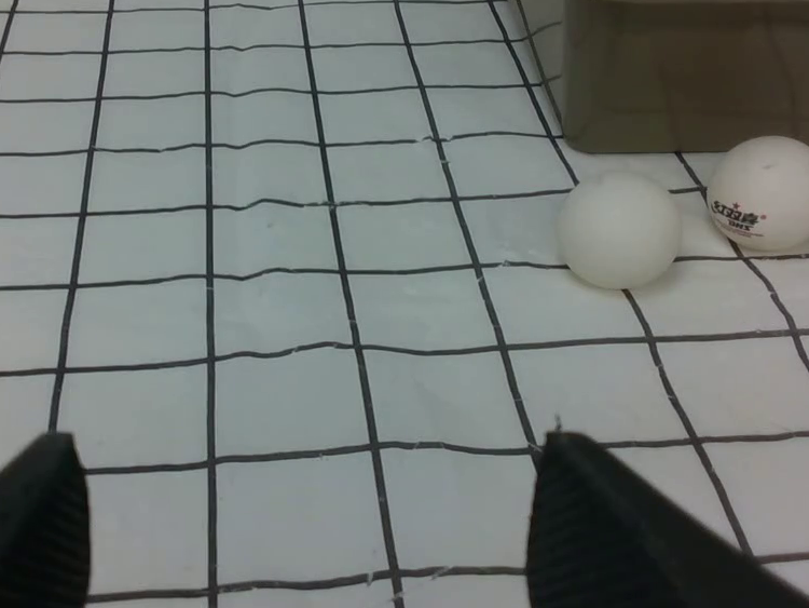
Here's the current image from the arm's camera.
Q1. How wide is the ball at pixel (619, 214) from the gripper's point of view?
A1. ~1.6 inches

